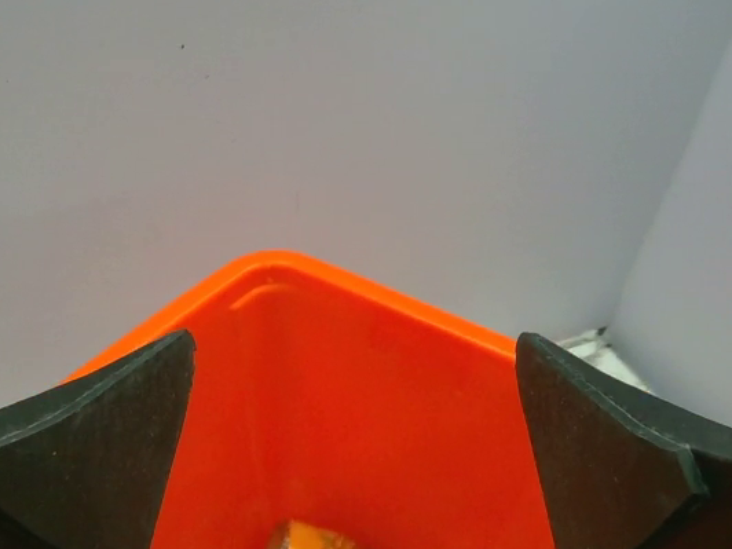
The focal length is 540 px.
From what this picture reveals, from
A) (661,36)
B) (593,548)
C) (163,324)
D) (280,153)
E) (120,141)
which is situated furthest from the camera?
(661,36)

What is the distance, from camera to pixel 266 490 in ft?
1.75

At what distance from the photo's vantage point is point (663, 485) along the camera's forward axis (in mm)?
72

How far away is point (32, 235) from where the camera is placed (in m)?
0.49

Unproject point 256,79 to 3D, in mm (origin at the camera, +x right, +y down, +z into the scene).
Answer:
(-96, -171, 474)

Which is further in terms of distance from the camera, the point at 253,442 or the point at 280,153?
the point at 280,153

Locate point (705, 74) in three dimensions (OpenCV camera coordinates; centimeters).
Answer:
(41.9, -24.6, 65.0)

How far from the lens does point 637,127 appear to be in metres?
0.67

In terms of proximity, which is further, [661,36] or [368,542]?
[661,36]

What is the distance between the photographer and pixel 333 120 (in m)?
0.52

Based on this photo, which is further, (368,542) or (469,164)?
(469,164)

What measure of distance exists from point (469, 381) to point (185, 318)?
0.20 metres

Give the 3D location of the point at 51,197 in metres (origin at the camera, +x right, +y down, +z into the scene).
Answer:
(-0.277, -0.068, 0.478)

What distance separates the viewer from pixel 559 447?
11.5 cm

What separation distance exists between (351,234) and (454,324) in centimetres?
27.4

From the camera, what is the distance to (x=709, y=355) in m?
0.75

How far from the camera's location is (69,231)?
502 millimetres

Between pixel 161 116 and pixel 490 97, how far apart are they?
327 millimetres

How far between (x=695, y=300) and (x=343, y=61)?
60.5 centimetres

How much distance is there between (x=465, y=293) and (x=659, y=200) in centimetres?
31.8

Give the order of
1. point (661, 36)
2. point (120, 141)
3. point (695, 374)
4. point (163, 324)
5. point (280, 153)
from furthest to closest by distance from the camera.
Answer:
point (695, 374) → point (661, 36) → point (280, 153) → point (120, 141) → point (163, 324)

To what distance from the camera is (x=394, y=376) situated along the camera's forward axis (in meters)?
0.41

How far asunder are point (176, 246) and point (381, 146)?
0.23m
